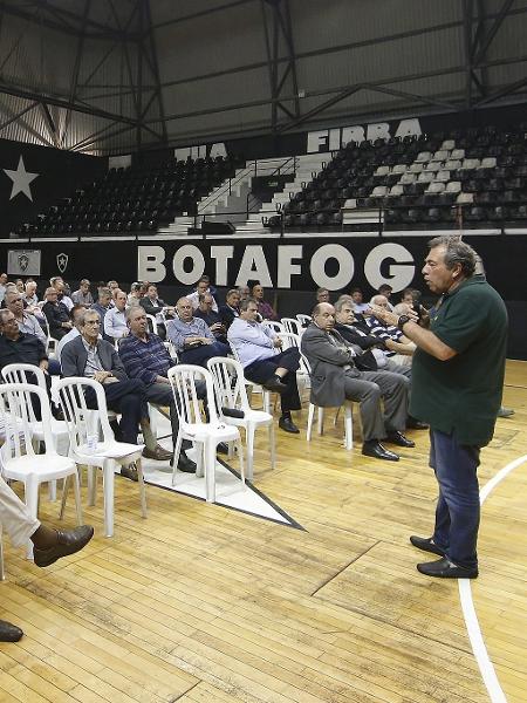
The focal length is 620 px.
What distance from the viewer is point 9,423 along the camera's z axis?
129 inches

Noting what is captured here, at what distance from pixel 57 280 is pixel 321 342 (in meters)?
5.08

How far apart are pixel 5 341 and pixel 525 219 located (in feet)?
24.8

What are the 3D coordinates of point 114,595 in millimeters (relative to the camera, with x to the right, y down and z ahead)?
(-635, 1038, 2641)

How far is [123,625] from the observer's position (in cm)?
242

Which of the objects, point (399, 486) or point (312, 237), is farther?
point (312, 237)

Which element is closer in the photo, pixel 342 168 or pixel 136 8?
pixel 342 168

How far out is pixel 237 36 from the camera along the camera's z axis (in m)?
15.0

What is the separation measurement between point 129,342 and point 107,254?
10.0 meters

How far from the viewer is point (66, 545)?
8.33 ft

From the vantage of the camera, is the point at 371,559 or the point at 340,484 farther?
the point at 340,484

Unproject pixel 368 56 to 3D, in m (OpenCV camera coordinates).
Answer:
(2.28, -6.42, 13.54)

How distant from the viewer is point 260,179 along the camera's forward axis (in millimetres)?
15438

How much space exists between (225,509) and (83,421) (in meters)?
0.99

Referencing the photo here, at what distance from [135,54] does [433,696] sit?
1764 cm

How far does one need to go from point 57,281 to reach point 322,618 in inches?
278

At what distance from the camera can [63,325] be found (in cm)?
779

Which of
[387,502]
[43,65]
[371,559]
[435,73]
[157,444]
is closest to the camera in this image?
[371,559]

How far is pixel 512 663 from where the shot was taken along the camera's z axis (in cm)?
223

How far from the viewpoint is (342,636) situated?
2.37m

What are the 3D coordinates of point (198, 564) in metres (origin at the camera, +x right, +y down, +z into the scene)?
(-0.31, 1.01, 2.94)

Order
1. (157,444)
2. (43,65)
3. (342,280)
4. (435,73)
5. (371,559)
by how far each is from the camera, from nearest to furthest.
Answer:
(371,559)
(157,444)
(342,280)
(435,73)
(43,65)

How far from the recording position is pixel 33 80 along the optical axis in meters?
15.9
